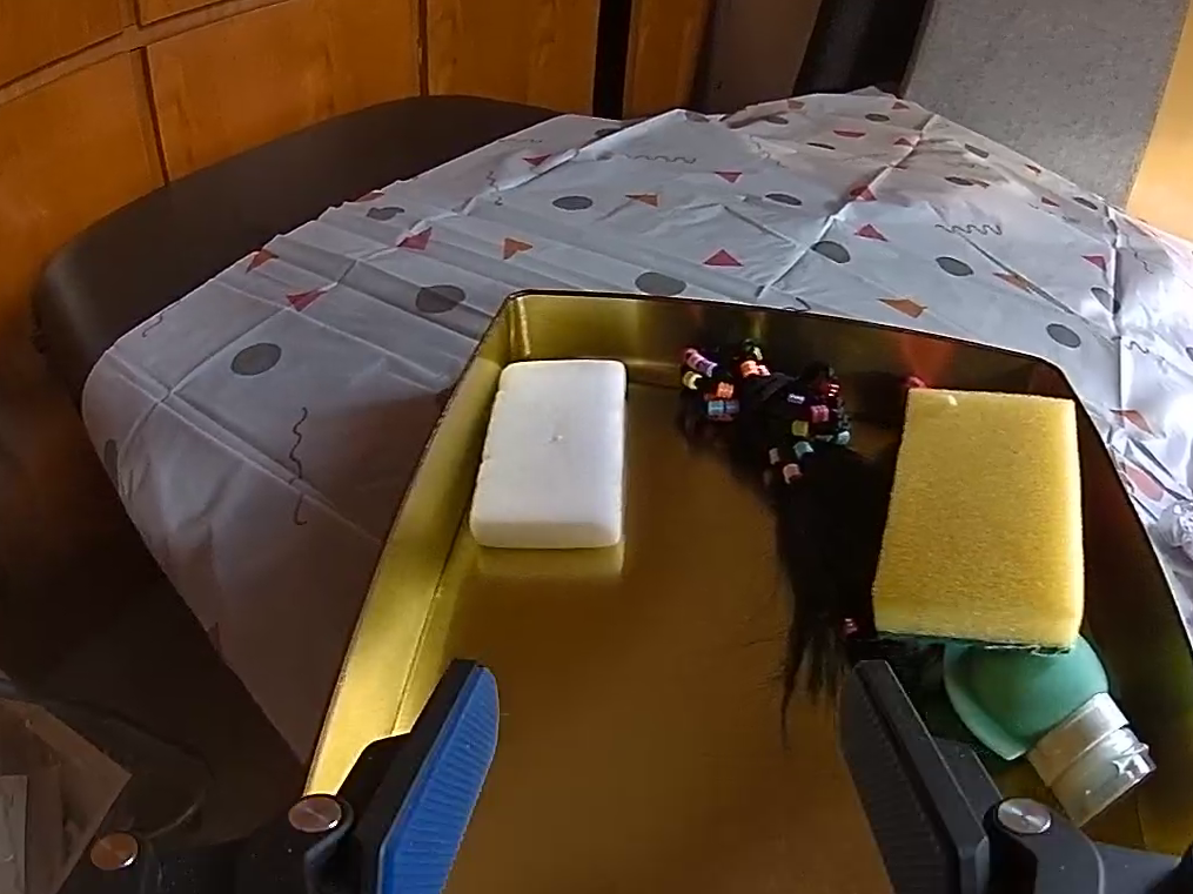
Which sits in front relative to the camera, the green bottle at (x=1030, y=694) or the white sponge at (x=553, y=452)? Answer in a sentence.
Looking at the green bottle at (x=1030, y=694) and the white sponge at (x=553, y=452), the camera sits closer to the green bottle.
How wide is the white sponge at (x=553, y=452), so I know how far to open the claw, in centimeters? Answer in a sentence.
To fit around the white sponge at (x=553, y=452), the fingers should spread 5.8 centimeters.
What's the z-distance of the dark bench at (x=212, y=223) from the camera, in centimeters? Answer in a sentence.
Seen from the camera, the dark bench at (x=212, y=223) lies at a depth of 49.2 centimeters.
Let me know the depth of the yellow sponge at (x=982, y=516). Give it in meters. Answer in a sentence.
The estimated depth of the yellow sponge at (x=982, y=516) from the camera is 0.227 meters.
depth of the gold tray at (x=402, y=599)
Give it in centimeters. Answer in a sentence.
The camera sees the gold tray at (x=402, y=599) at a depth of 22.6 centimeters.
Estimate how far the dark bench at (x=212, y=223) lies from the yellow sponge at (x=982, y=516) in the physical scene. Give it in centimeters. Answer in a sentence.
The 3D distance between the yellow sponge at (x=982, y=516) and the dark bench at (x=212, y=223) comes to 59.9 centimeters.
